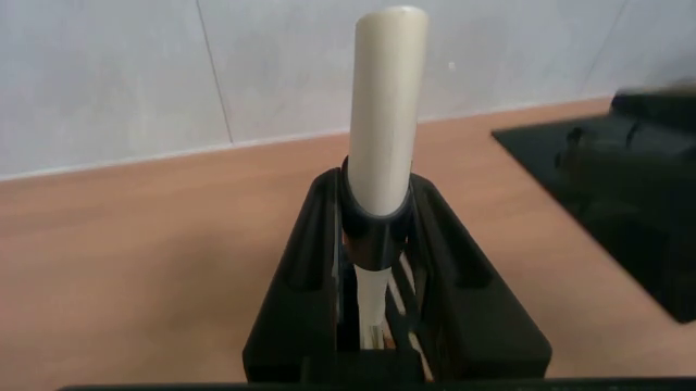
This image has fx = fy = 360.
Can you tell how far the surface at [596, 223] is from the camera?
Approximately 55.1 centimeters.
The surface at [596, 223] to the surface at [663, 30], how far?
Approximately 53.6 centimeters.
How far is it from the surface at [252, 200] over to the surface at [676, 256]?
Approximately 64.2 centimeters.
